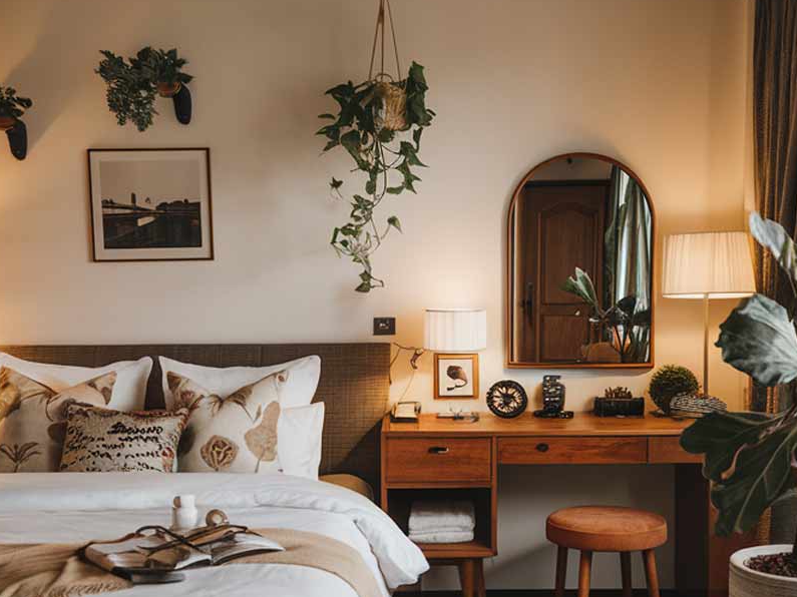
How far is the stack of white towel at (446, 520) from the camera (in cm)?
371.1
